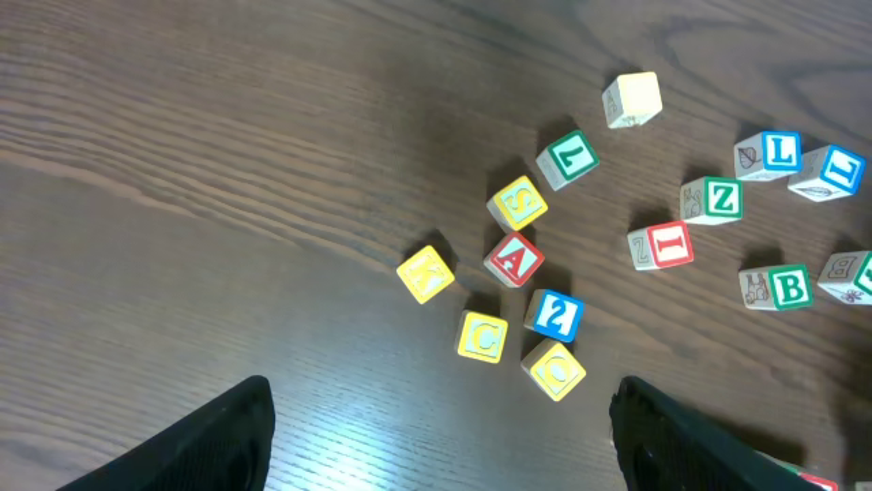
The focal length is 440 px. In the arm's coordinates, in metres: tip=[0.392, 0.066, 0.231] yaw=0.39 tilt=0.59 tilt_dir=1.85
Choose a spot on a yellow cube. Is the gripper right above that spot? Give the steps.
Yellow cube: pixel (425, 273)
Where the gripper would land: (414, 331)
Error right in the picture ≈ 0.007 m
Error up in the picture ≈ 0.041 m
Picture right, in the arm's axes = (cos(yaw), sin(yaw)) = (cos(0.39), sin(0.39)) = (0.925, 0.380)
Picture up, in the arm's axes = (-sin(yaw), cos(yaw)) = (-0.380, 0.925)
Move = error right · picture right + error up · picture up = 0.007 · (0.925, 0.380) + 0.041 · (-0.380, 0.925) = (-0.009, 0.041) m
Target = tip + move = (0.392, 0.066) + (-0.009, 0.041) = (0.383, 0.107) m
Length of the move = √((-0.009)² + 0.041²) = 0.042 m
Lined up (within 0.02 m)? 0.042 ≥ 0.02, so no
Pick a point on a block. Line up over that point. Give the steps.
Block: pixel (552, 367)
Where the gripper would land: (414, 331)
Error right in the picture ≈ 0.094 m
Error up in the picture ≈ -0.023 m
Picture right, in the arm's axes = (cos(yaw), sin(yaw)) = (cos(0.39), sin(0.39)) = (0.925, 0.380)
Picture up, in the arm's axes = (-sin(yaw), cos(yaw)) = (-0.380, 0.925)
Move = error right · picture right + error up · picture up = 0.094 · (0.925, 0.380) + (-0.023) · (-0.380, 0.925) = (0.096, 0.014) m
Target = tip + move = (0.392, 0.066) + (0.096, 0.014) = (0.488, 0.080) m
Length of the move = √(0.096² + 0.014²) = 0.097 m
Lined up to begin with (within 0.02 m)? 0.097 ≥ 0.02, so no
